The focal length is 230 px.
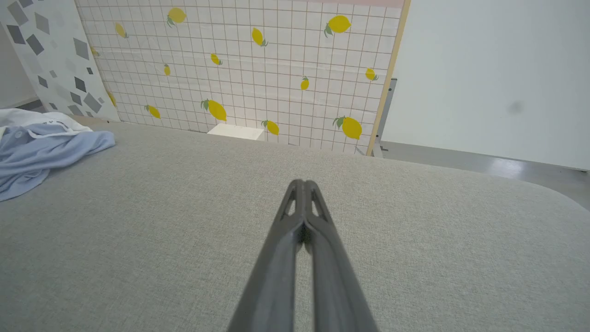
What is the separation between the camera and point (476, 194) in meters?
0.359

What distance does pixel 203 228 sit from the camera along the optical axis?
268 mm

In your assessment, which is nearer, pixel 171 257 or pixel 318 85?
pixel 171 257

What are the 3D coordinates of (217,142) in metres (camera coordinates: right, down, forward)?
(-0.158, -0.046, 0.460)

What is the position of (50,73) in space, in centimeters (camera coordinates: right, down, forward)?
(-124.7, -46.9, 108.1)

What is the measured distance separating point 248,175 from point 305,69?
0.618 m

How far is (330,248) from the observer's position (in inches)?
2.73

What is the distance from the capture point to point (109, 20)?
88.1 centimetres

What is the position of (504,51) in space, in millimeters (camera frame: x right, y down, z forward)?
(784, -426, 816)

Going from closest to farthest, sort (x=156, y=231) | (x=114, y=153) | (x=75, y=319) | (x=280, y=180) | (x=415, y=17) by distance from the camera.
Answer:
(x=75, y=319), (x=156, y=231), (x=280, y=180), (x=114, y=153), (x=415, y=17)

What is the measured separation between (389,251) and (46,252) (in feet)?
1.242

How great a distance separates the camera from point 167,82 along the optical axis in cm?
98.6

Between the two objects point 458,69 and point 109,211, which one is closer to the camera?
point 109,211

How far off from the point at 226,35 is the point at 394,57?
60.5 cm

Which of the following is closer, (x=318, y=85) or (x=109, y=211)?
(x=109, y=211)

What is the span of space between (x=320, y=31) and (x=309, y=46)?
0.059 metres

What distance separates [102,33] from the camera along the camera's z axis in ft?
3.008

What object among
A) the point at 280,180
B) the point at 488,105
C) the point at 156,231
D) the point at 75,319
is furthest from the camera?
the point at 488,105

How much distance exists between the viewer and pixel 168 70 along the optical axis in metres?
0.952

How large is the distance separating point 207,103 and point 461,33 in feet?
3.424

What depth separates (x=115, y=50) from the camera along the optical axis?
37.28 inches

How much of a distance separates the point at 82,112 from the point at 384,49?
1522mm

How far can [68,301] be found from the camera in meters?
0.198
